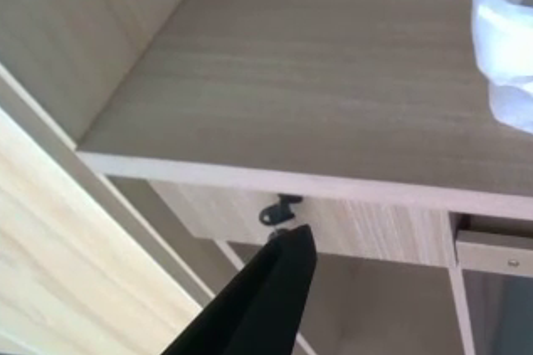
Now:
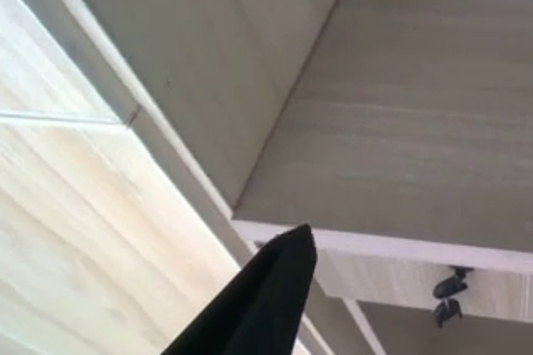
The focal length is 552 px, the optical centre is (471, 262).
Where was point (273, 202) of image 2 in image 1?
[118, 137]
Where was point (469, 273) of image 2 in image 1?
[299, 202]
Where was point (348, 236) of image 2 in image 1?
[177, 165]
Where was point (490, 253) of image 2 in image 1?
[300, 177]
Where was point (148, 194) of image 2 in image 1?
out of view
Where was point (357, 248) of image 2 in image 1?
[192, 178]
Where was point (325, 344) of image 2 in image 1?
[208, 289]
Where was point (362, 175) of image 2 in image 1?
[198, 114]
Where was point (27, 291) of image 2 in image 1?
out of view
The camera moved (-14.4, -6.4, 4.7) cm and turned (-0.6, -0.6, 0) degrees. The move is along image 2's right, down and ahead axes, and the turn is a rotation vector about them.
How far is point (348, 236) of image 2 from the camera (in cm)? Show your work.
Same point in image 1: (177, 165)
Lens distortion: small
Corrected for the turn = (177, 165) rotated by (0.6, 0.6, 0) degrees = (184, 160)
Disparity in x = 184 - 348 = -164 px
Pixels from centre = 184 - 471 = -287 px
Depth = (focal length * move right - pixels from centre * move ahead) / disparity = (552 * (-14.4) - (-287) * 4.7) / (-164) = (-7948.8 - (-1348.9)) / (-164) = -6599.9 / (-164) = 40.2 cm
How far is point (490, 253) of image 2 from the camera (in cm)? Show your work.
Same point in image 1: (300, 177)
Lens distortion: small
Corrected for the turn = (300, 177) rotated by (0.6, 0.6, 0) degrees = (306, 171)
Disparity in x = 306 - 490 = -184 px
Pixels from centre = 306 - 471 = -165 px
Depth = (focal length * move right - pixels from centre * move ahead) / disparity = (552 * (-14.4) - (-165) * 4.7) / (-184) = (-7948.8 - (-775.5)) / (-184) = -7173.3 / (-184) = 39.0 cm
